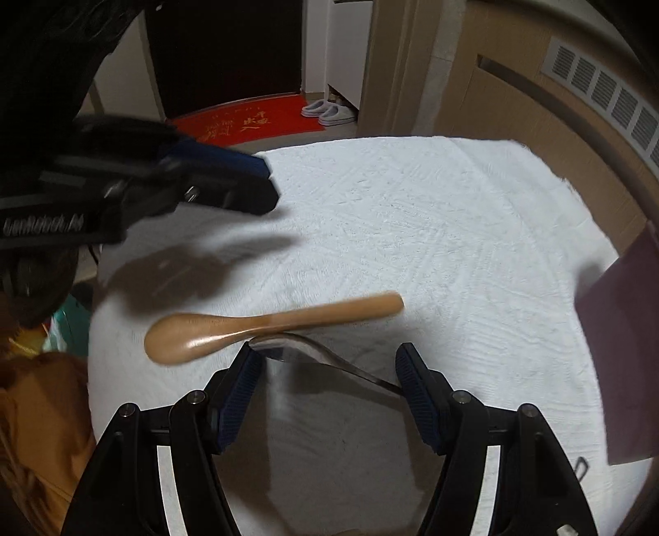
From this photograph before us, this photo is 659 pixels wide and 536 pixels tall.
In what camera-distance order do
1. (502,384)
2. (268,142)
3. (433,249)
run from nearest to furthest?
(502,384), (433,249), (268,142)

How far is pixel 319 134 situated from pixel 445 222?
1210 mm

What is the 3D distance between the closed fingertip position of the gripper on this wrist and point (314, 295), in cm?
3.0

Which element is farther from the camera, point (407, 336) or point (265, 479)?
point (407, 336)

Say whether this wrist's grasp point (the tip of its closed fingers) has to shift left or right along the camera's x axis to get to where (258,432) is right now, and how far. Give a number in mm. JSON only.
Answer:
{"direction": "left", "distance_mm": 34}

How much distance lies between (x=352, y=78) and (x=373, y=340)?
143.3 centimetres

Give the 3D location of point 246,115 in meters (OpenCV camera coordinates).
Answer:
(-0.508, -1.018, 1.277)

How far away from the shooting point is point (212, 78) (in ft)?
3.815

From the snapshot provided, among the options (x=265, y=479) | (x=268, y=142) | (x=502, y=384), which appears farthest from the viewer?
(x=268, y=142)

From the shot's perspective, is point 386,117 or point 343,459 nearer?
point 343,459

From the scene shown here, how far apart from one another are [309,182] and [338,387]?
0.147 meters

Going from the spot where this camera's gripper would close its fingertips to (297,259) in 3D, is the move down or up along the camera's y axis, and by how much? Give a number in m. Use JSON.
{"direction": "up", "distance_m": 0.048}

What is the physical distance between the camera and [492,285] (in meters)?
0.145

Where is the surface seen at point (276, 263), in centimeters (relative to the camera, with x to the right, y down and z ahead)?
(-3.0, -1.0, 14.7)

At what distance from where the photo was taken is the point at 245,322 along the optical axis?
12.4 cm

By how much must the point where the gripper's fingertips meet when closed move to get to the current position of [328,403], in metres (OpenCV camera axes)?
(-0.001, 0.021, -0.020)

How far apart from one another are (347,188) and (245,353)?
138mm

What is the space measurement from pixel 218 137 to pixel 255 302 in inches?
55.27

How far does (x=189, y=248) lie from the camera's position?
0.151 m

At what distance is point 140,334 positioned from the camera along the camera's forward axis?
4.67 inches

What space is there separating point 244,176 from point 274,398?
0.100 m

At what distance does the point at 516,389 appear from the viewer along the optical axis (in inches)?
4.34

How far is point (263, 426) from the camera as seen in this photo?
0.333 feet

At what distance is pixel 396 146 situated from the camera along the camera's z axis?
0.223 meters

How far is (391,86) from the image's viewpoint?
14.99 inches

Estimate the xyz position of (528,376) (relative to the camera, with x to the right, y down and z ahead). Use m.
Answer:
(0.126, 0.061, 0.113)

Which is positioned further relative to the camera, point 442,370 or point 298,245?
point 298,245
